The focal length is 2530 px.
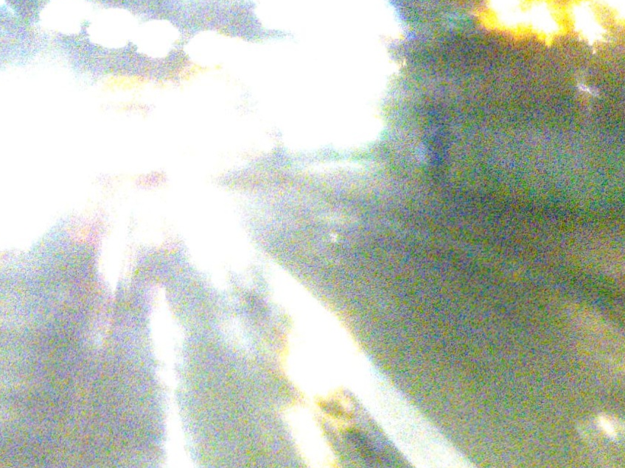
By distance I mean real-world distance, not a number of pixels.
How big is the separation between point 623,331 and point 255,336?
2.77 metres

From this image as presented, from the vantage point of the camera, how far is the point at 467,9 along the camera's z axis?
5796cm

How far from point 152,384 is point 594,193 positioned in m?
23.6

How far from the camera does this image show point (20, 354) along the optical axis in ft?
50.2

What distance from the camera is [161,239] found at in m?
58.0

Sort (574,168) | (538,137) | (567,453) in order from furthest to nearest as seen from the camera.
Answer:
(538,137), (574,168), (567,453)

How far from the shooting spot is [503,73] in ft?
155

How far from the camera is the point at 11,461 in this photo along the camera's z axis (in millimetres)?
11036

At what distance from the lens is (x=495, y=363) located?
15.9 metres

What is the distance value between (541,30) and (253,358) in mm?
26598

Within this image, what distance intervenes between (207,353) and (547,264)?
926cm

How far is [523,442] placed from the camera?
1186cm

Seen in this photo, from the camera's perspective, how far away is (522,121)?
44.4 m

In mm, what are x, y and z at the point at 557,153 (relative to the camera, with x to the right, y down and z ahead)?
(3905, -1285, 40539)

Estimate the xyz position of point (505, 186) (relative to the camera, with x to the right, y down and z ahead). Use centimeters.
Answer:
(343, -85, 4530)

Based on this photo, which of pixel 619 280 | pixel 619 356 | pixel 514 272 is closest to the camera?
pixel 619 356

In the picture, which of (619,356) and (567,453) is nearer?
(567,453)

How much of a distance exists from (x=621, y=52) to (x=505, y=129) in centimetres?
1171

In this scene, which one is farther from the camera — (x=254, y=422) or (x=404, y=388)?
(x=404, y=388)

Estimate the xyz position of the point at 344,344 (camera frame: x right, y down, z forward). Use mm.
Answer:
(206, 706, 16333)

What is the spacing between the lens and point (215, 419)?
12.6 m

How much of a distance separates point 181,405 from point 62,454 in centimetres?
190
